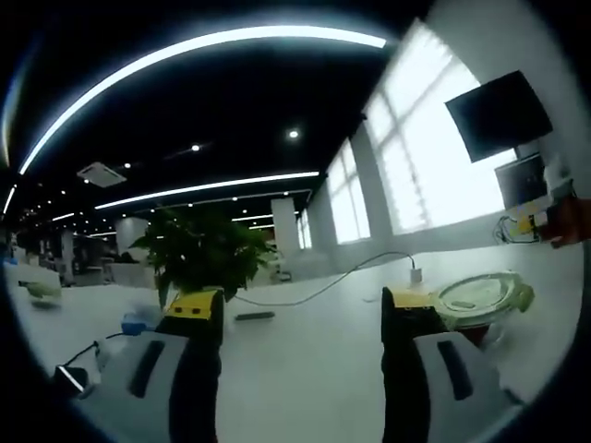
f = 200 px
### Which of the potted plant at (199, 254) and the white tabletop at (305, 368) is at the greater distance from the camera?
The potted plant is further away.

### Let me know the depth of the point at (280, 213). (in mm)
Roughly 5690 mm from the viewpoint.

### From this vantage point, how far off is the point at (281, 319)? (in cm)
Close to 47.9 cm.

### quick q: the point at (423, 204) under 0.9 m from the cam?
No.

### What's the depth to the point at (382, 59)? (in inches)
Looks like 67.6 in.

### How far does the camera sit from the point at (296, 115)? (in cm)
Depth: 276.4 cm.

